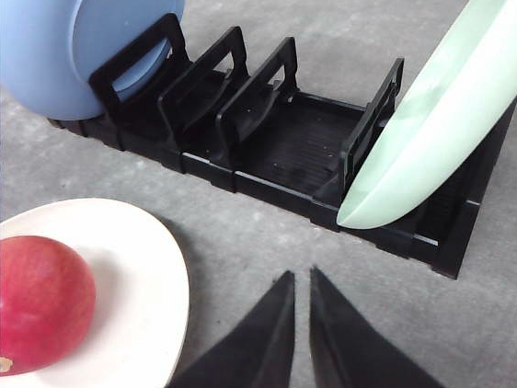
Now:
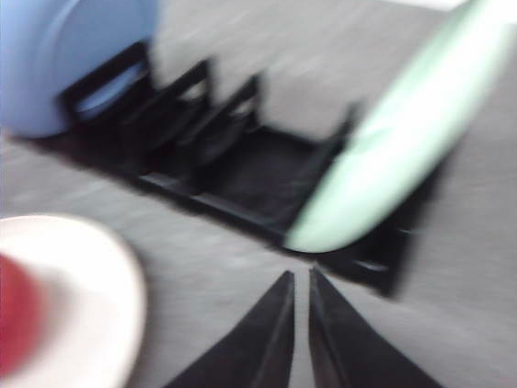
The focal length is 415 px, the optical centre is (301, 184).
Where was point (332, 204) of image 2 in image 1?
[385, 176]
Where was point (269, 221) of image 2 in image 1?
[314, 194]
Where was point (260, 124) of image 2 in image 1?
[298, 92]
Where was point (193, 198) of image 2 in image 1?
[236, 173]
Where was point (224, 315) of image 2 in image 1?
hidden
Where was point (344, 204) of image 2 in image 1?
[399, 175]
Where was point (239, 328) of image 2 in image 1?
on the gripper
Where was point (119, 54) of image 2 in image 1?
[149, 28]
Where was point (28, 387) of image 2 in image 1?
[84, 370]
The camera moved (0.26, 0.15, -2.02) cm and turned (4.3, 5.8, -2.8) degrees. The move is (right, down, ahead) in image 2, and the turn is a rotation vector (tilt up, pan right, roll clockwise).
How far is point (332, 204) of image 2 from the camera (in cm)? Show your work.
In image 1: (385, 176)
Lens distortion: small
Without the rotation = (385, 176) rotated by (-4.3, -5.8, 2.8) degrees = (342, 210)
Parallax in x = 342 - 332 = 10 px
Pixels from centre = 342 - 301 = 41 px
Depth = (focal length * move right - pixels from centre * move ahead) / parallax = (415 * 0.26 - 41 * (-2.02)) / 10 = (107.9 - (-82.82)) / 10 = 190.72 / 10 = 19.1 cm
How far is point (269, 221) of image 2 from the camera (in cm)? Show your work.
In image 1: (314, 194)
Lens distortion: small
Without the rotation = (314, 194) rotated by (-4.3, -5.8, 2.8) degrees = (271, 225)
Parallax in y = 225 - 221 = 4 px, too small to triangulate
Depth by eye: about 31.6 cm
